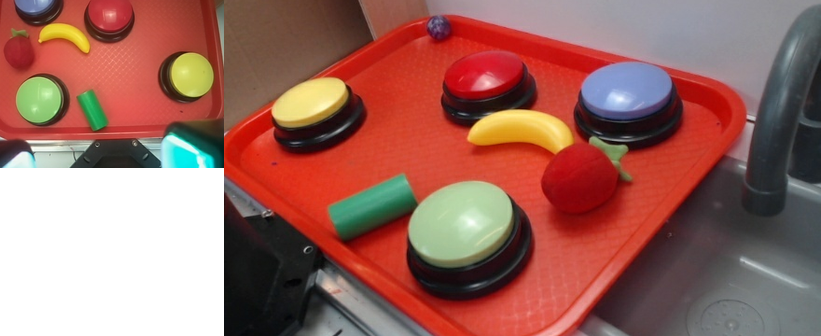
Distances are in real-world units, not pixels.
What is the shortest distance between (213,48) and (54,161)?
1.126ft

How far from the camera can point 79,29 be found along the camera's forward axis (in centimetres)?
30.5

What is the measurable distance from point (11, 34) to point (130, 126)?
0.265m

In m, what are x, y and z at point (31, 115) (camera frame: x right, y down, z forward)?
(-0.119, 0.047, 0.246)

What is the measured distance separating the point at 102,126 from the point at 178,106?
13.9cm

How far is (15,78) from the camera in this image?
28.5 centimetres

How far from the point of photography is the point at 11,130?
273 mm

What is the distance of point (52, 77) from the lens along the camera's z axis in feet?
0.901

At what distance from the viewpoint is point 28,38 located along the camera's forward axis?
0.294m

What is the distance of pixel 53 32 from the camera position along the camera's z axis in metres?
0.286

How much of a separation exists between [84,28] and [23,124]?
19.8cm

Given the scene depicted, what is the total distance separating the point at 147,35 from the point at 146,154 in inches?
8.02

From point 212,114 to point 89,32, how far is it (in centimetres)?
26.0

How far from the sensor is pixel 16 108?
0.281m

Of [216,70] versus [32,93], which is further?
[216,70]

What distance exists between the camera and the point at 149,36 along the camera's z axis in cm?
31.6

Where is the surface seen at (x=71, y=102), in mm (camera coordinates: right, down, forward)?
(-68, 31, 289)

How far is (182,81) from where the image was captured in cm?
27.2

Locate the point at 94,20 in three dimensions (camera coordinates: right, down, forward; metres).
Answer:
(-0.027, -0.102, 0.276)

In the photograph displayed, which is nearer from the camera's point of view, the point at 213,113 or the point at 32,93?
the point at 32,93

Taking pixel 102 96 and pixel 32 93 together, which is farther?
pixel 102 96
